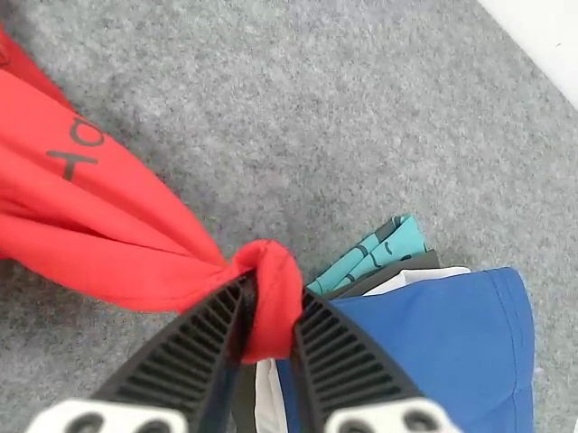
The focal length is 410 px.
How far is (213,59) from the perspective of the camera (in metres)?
0.26

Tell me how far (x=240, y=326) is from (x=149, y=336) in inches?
5.22

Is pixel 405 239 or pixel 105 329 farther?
pixel 405 239

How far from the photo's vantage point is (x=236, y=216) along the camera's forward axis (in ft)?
0.83

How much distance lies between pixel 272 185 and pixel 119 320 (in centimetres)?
12.0

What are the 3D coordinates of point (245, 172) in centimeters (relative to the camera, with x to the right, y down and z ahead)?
(-3.4, -2.8, 26.0)

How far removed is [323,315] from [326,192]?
183 millimetres

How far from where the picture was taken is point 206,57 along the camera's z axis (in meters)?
0.25

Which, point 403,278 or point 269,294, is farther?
point 403,278

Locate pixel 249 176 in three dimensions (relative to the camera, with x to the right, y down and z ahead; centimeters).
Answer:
(-3.1, -2.6, 26.1)

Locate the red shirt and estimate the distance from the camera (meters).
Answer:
(99, 225), 0.146 meters

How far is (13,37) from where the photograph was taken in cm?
20.5

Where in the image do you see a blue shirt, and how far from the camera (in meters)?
(442, 351), 0.236 meters

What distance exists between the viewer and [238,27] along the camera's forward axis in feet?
0.87

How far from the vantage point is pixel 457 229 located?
351 millimetres

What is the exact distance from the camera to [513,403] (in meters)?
0.24

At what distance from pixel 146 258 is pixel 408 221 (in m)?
0.21

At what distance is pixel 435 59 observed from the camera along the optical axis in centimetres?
35.3

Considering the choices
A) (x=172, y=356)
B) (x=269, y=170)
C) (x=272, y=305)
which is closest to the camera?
(x=172, y=356)
